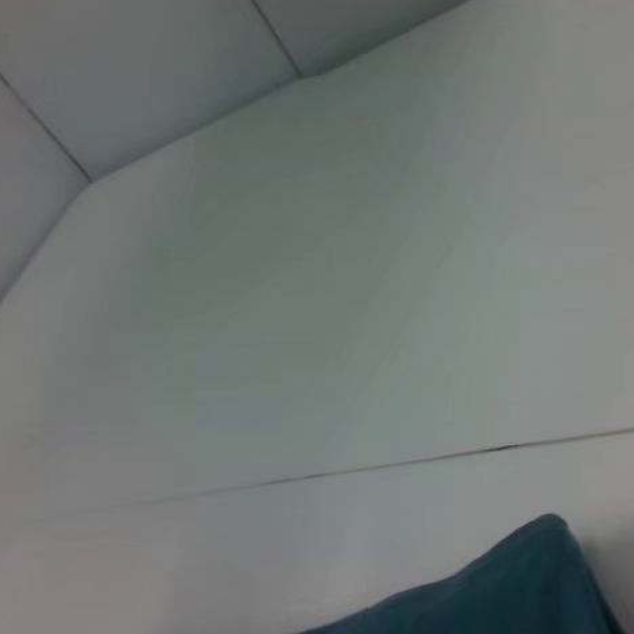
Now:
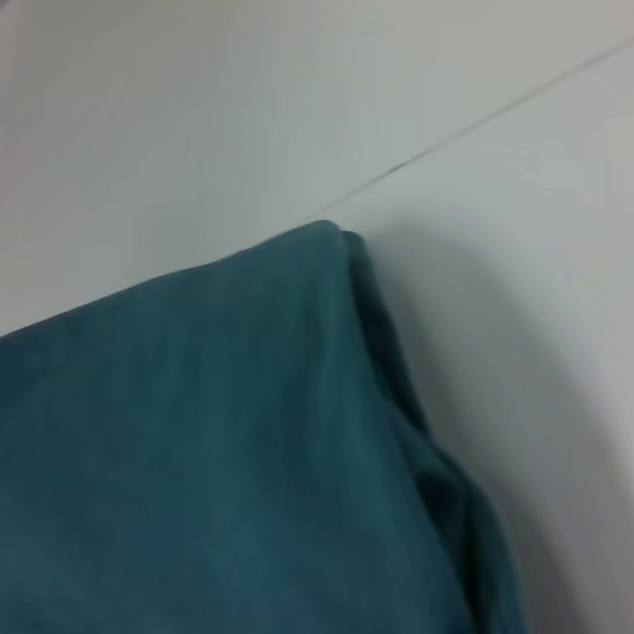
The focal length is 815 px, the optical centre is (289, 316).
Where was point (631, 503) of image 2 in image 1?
out of view
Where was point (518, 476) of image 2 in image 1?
out of view
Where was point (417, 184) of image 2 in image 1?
[539, 471]
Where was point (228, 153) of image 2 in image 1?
[368, 367]
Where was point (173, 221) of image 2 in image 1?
[305, 413]
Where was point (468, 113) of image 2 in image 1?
[597, 422]
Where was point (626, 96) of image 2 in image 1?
out of view
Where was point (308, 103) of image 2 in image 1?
[450, 350]
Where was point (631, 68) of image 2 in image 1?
out of view
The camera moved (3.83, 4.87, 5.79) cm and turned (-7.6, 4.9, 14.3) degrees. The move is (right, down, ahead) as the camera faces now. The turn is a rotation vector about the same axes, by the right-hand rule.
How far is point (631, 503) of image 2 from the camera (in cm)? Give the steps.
Match in image 1: out of view, so can't triangulate
Estimated depth ≈ 21.9 cm
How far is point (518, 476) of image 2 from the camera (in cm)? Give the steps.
Match in image 1: out of view, so can't triangulate
Estimated depth ≈ 24.5 cm
